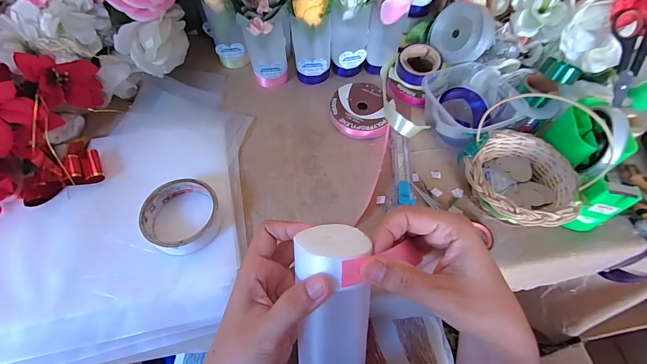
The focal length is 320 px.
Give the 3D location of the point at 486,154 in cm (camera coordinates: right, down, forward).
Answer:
(21.6, -3.6, 42.1)

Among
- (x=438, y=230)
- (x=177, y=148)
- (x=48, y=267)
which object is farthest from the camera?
(x=177, y=148)

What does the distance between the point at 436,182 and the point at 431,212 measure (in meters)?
0.23

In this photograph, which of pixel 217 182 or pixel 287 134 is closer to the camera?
pixel 217 182

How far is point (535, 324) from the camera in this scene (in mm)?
661

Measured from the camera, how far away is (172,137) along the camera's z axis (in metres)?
0.45

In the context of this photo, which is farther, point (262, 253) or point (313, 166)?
point (313, 166)

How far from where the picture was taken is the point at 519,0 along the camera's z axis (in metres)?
0.44

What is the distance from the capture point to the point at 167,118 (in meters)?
0.47

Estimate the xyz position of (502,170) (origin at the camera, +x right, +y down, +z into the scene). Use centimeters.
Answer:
(23.4, -1.5, 41.8)

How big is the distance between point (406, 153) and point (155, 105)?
0.38 metres

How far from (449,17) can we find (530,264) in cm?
35.4

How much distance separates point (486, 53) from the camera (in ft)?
1.55

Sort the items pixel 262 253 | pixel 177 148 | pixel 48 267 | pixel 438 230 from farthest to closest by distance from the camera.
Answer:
1. pixel 177 148
2. pixel 48 267
3. pixel 262 253
4. pixel 438 230

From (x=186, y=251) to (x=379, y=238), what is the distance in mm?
244

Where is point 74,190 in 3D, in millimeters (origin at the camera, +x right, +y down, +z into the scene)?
(-302, 10, 387)

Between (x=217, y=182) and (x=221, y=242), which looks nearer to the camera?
(x=221, y=242)

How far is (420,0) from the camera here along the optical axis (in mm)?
499

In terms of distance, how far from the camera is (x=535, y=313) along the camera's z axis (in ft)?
2.18

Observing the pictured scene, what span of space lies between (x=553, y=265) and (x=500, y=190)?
107mm

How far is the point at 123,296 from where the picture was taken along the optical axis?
332 mm

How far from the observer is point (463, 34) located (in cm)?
45.5

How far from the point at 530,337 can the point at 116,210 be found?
0.43 metres
